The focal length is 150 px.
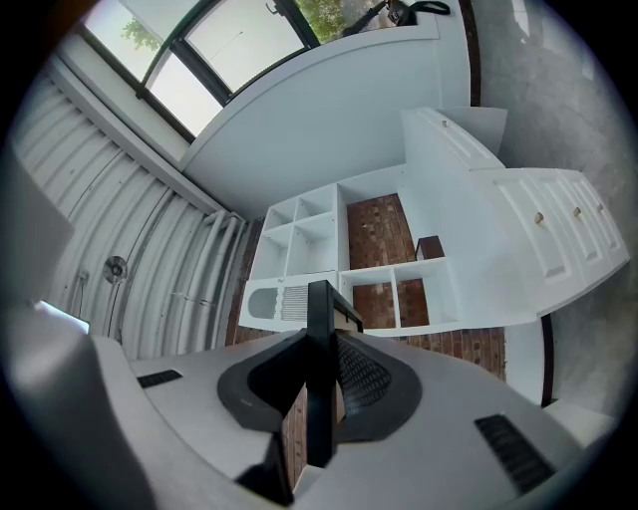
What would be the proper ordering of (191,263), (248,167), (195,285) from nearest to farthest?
(195,285)
(248,167)
(191,263)

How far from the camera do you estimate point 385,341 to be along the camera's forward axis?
0.266 feet

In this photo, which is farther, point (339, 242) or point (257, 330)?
point (257, 330)

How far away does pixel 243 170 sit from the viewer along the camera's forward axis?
3.984 ft

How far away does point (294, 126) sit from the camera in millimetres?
889

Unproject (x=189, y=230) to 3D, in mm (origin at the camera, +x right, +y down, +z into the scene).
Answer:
(-1519, -268, 1374)

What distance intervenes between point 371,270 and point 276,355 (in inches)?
25.39

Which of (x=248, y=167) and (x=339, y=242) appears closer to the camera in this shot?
(x=339, y=242)

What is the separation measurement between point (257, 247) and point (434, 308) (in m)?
1.200

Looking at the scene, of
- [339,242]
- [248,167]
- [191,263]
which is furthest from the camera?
[191,263]

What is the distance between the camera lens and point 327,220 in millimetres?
971

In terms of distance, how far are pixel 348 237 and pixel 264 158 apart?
0.984 meters

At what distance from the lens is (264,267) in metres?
1.091

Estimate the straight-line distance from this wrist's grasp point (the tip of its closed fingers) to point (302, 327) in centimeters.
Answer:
63.1

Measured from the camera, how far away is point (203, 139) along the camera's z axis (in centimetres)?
90.3

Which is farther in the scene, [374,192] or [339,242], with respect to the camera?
[374,192]

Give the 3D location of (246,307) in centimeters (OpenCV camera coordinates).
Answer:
(-48.1, 33.4, 85.6)

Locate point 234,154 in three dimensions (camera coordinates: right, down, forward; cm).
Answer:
(-77.7, -87.2, 106.8)

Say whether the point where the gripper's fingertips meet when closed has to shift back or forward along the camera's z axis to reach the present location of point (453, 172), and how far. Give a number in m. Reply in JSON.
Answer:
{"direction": "forward", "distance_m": 0.262}

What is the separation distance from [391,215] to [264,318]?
1123mm

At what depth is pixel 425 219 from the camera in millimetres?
761

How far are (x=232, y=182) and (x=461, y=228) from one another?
5.873 feet

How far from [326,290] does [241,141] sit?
56.95 inches

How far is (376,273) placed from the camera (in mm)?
694

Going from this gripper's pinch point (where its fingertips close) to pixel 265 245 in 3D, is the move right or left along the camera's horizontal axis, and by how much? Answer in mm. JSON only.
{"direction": "left", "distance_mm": 451}

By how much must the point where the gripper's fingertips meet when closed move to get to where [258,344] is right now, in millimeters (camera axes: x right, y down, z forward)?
(-30, -1, -31)

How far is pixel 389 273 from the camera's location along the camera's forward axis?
686mm
